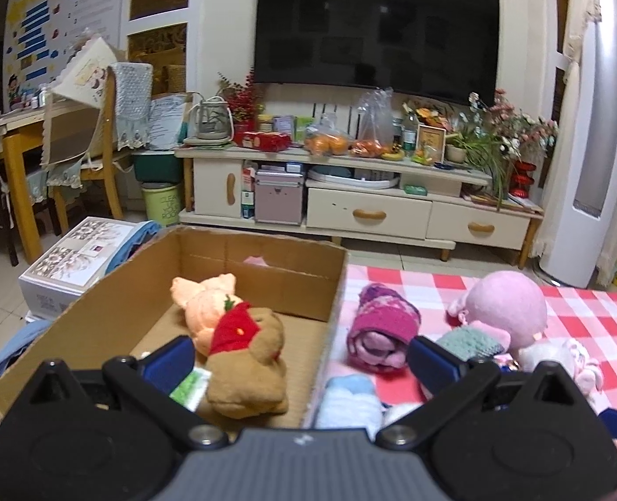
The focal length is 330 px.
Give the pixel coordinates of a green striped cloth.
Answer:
(191, 387)

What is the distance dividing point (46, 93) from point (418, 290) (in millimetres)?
1487

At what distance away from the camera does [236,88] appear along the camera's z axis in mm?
1446

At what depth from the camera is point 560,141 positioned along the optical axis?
112.1 centimetres

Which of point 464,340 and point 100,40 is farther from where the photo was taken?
point 100,40

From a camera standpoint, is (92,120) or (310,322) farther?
(92,120)

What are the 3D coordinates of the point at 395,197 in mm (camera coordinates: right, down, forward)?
(362, -223, 1326)

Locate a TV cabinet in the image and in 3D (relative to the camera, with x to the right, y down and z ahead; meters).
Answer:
[350,209], at (0.174, -0.173, 1.364)

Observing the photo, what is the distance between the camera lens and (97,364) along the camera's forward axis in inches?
9.93

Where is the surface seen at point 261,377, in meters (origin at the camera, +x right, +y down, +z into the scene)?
(-0.033, 0.090, 0.219)

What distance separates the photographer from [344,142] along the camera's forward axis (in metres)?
1.290

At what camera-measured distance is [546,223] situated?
1271 millimetres

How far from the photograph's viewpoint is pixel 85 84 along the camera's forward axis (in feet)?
3.343

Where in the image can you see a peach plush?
[200, 301]

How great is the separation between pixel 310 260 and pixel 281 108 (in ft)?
4.425

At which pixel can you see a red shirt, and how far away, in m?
[235, 330], 0.246 m

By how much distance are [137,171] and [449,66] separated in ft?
5.272

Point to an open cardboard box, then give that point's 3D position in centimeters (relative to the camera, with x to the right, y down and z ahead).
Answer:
[262, 248], at (-5.1, -0.2, 36.1)

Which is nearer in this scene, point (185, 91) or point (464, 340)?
point (464, 340)

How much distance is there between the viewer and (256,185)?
1.355 m

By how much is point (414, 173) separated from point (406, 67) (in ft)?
1.720

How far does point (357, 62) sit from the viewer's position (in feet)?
4.326
